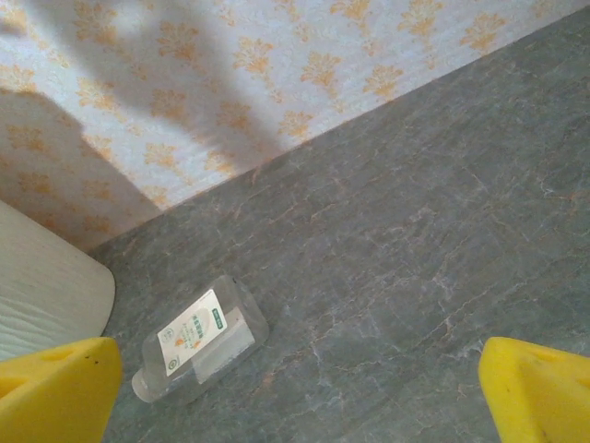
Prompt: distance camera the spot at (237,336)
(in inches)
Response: Depth: 15.0 inches.

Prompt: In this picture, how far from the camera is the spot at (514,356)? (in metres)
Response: 0.080 metres.

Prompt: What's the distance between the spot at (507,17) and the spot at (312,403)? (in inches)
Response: About 20.9 inches, straight-line.

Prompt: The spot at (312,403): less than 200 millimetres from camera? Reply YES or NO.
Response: NO

